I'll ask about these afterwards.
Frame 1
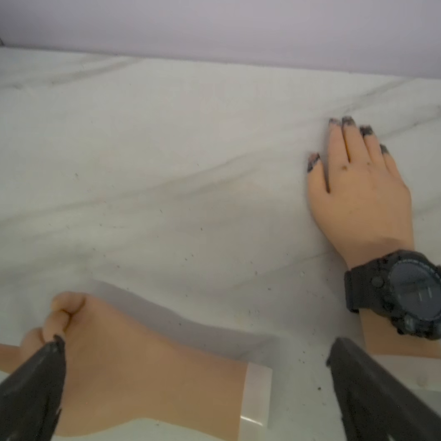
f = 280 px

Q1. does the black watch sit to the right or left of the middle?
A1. right

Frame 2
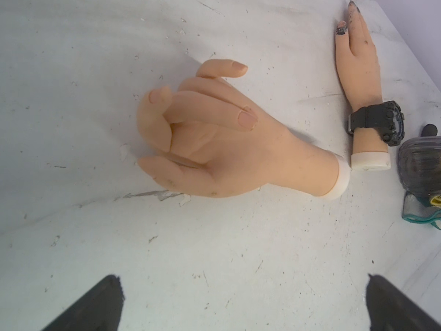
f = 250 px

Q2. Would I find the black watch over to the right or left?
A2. right

